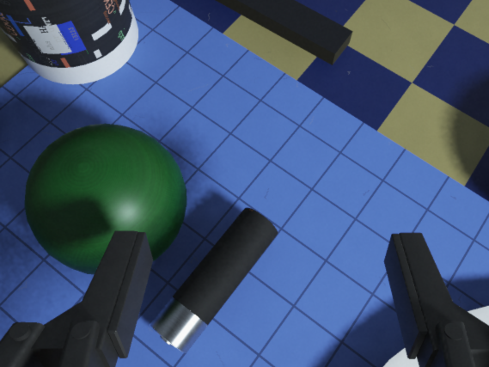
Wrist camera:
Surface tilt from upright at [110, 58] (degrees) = 1
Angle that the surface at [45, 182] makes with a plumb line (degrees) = 65
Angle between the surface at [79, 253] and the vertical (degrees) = 27
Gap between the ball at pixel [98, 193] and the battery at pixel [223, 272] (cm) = 1.6
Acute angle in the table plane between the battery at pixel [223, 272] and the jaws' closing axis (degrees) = 54
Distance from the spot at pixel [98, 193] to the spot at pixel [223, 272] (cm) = 6.5
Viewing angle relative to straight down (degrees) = 24
